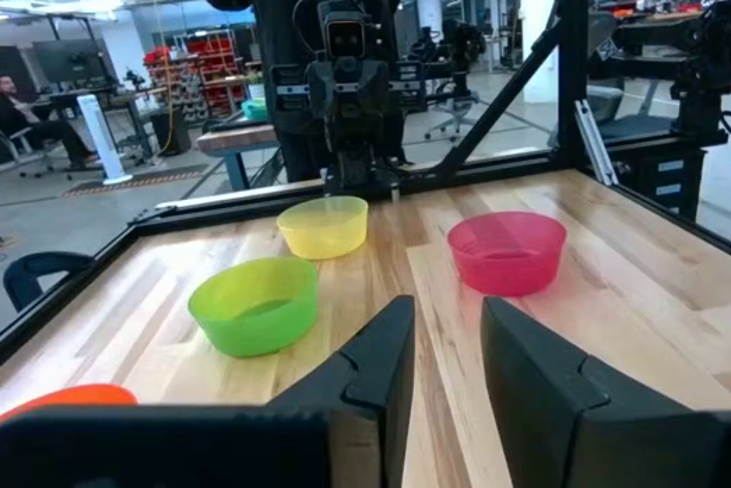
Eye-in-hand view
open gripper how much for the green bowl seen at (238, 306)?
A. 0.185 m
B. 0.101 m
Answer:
B
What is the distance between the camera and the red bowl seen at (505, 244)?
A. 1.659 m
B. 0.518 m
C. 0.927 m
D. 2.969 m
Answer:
B
